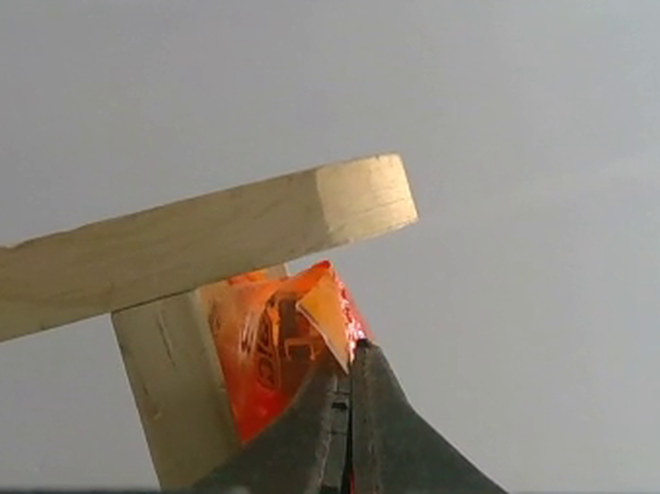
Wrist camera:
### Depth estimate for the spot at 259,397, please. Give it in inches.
5.2

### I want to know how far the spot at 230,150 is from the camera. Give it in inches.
19.5

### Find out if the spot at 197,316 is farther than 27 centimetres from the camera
No

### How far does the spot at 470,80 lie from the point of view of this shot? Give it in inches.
21.3

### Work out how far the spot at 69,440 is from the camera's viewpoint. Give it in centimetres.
46.6

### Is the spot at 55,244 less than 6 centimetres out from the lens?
No

